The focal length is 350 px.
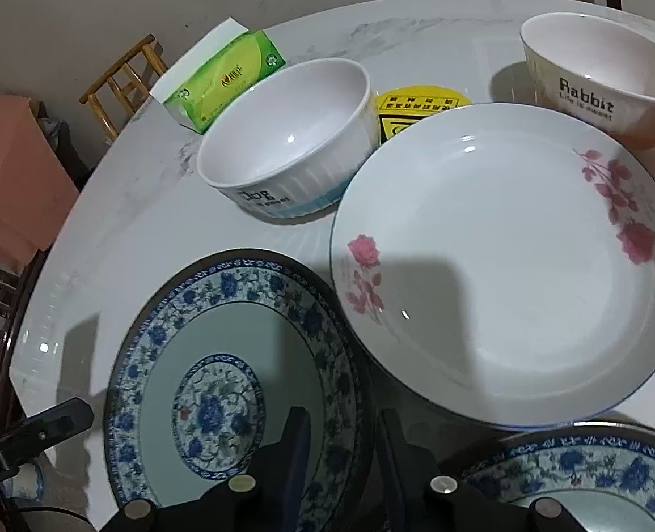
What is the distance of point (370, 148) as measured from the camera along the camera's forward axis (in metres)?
0.18

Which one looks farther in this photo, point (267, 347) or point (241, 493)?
point (267, 347)

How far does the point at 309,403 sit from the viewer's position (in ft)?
0.51

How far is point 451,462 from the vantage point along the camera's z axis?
0.11m

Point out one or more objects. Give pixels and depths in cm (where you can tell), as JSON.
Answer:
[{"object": "green tissue box", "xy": [223, 77], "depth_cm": 33.5}, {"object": "large blue-patterned plate", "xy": [228, 381], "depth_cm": 18.4}, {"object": "yellow sticker", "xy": [421, 109]}]

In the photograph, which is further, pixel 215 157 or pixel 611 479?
pixel 215 157

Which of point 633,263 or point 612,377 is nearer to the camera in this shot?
point 612,377

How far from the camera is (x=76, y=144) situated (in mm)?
1884

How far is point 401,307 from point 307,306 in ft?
0.15

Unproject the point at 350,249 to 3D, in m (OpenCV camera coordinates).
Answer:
(0.011, -0.008, 0.170)

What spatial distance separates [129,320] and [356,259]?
21.5 cm

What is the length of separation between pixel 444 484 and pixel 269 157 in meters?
0.23

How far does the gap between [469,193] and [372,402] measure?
0.13 metres

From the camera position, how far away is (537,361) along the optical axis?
0.13 m

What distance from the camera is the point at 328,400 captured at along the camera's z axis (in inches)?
5.89

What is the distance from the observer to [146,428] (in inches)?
7.60

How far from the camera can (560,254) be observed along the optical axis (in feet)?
0.48

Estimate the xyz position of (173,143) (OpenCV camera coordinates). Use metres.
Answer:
(-0.196, -0.163, 0.398)
